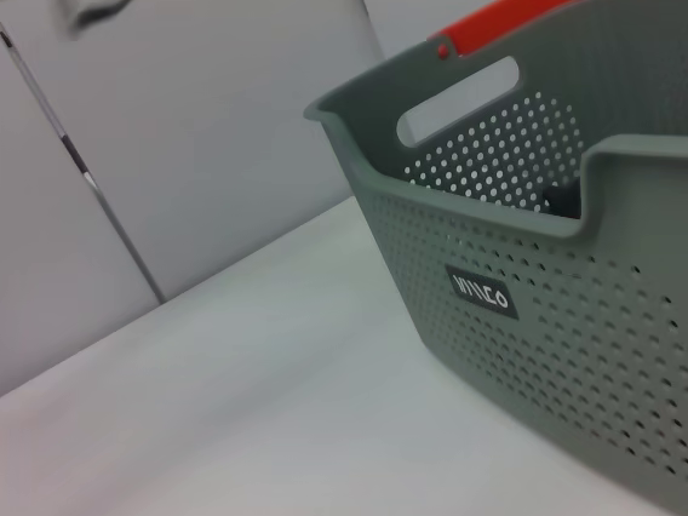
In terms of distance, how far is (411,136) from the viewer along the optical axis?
0.94 m

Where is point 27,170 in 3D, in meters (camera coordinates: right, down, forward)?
(-0.336, -0.093, 0.791)

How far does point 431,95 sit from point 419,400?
21.8 cm

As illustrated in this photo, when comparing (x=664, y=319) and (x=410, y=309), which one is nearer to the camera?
(x=664, y=319)

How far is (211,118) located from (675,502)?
0.66 metres

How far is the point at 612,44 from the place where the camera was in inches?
21.22

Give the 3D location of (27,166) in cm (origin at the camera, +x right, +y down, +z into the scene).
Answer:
(-33.6, -9.7, 79.1)

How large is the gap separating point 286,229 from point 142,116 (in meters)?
0.22

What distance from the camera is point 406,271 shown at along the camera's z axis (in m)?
0.47

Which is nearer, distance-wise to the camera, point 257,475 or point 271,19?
point 257,475

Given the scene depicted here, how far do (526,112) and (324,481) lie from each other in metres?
0.31

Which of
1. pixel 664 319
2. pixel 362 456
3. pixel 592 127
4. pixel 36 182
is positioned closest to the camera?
pixel 664 319

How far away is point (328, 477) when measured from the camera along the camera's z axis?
46.0 centimetres

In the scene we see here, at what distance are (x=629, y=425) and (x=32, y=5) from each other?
0.70 metres

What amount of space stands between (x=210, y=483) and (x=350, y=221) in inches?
15.52

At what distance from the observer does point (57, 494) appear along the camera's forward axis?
0.58 m

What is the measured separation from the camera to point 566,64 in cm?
55.7

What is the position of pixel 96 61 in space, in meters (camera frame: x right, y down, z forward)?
(-0.262, -0.209, 0.789)

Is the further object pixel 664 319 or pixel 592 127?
pixel 592 127

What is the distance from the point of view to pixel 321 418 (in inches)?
20.44

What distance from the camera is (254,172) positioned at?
0.89 m

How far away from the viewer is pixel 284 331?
661 mm

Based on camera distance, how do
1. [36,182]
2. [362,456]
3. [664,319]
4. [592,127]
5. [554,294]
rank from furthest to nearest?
[36,182] → [592,127] → [362,456] → [554,294] → [664,319]
